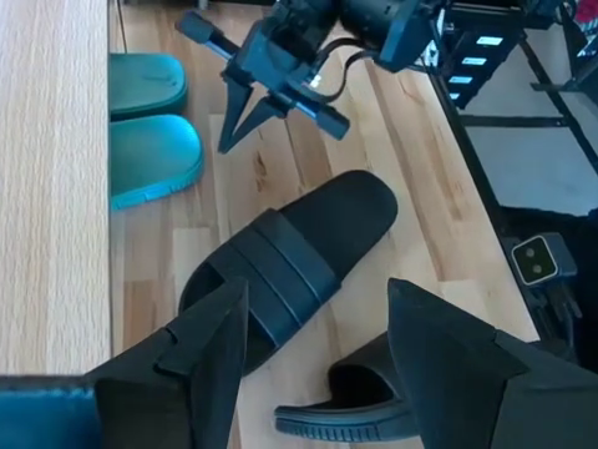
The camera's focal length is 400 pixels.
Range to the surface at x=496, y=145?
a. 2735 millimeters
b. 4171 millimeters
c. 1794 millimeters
c
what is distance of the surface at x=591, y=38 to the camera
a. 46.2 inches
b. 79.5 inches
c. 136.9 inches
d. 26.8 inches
b
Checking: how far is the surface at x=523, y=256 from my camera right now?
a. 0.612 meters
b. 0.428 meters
b
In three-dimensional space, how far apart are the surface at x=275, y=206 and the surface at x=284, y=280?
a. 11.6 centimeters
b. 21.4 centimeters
a
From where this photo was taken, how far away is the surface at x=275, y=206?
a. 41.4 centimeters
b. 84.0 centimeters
a
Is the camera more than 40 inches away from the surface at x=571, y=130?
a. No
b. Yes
b
